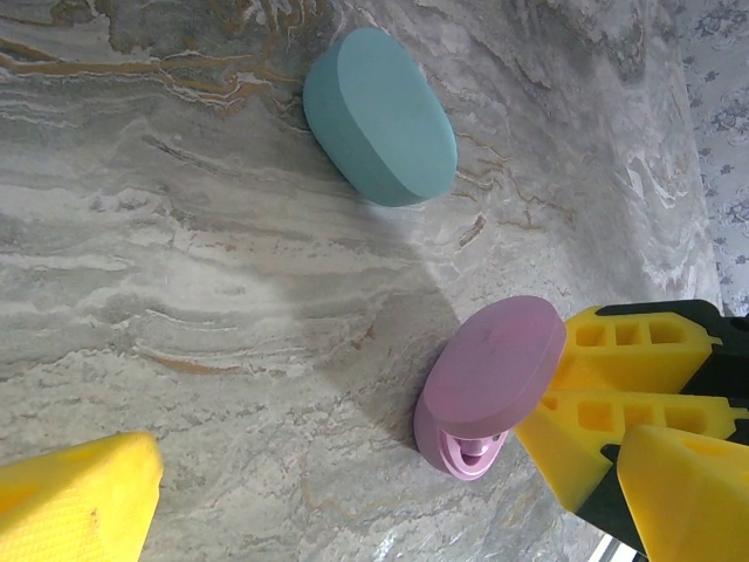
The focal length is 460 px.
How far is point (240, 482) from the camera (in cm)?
12.6
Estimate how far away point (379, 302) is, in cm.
16.8
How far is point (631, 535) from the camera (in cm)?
14.4
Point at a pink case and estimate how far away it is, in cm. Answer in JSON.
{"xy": [492, 375], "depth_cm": 14.4}
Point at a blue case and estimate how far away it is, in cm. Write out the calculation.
Location: (380, 115)
Endpoints: (330, 46), (428, 199)
Size in the image = √((428 − 330)² + (199 − 46)²) = 182 px
Real size ≈ 5.6 cm
Depth = focal length × real size ÷ size in the image = 460 × 5.6 ÷ 182 = 14.2 cm
